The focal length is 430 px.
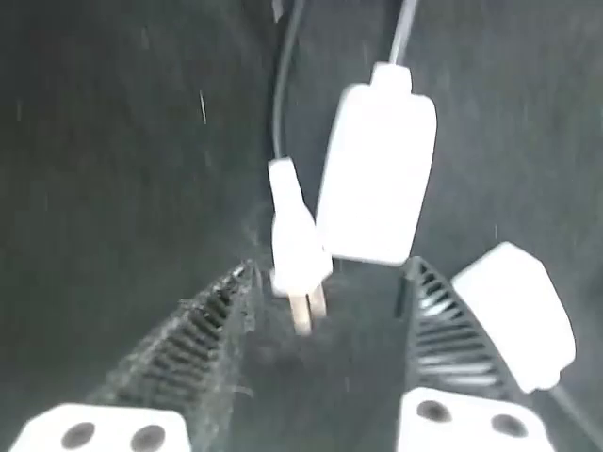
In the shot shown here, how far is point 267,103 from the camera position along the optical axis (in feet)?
0.472

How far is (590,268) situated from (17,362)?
23.0 cm

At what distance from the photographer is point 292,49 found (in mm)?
140

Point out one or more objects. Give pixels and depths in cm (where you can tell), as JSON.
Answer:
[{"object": "small white plug", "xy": [297, 247]}, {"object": "white socket block", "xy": [377, 188], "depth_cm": 13.5}]

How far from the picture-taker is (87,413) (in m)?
0.074

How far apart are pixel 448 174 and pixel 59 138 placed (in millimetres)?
135

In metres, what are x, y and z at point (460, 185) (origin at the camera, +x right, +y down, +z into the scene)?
(0.061, -0.013, 0.160)

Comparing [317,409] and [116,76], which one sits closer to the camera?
[116,76]

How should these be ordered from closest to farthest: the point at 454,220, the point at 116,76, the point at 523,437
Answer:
the point at 523,437
the point at 116,76
the point at 454,220

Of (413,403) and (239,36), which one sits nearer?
(413,403)

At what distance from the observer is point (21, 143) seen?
0.139m

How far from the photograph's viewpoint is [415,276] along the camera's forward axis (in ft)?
0.375

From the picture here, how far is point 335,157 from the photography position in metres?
0.135

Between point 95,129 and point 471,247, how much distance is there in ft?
0.469

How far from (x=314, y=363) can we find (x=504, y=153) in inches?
4.31

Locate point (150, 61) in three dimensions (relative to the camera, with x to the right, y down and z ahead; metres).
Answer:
(-0.046, -0.051, 0.136)

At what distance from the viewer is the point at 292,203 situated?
0.472ft

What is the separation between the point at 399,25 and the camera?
141 millimetres
